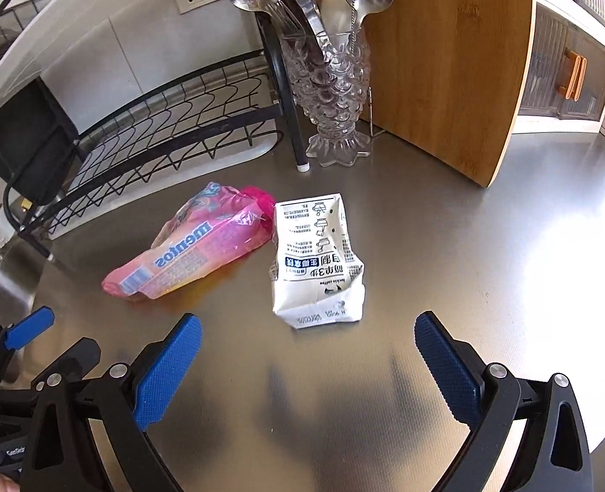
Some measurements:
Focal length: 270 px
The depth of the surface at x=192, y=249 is 18.4 cm.
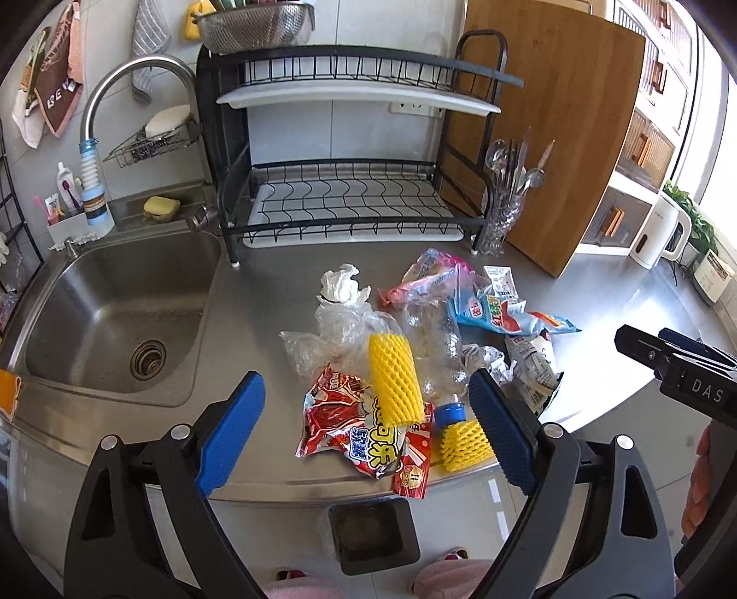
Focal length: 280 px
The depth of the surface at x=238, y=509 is 70.6 cm.
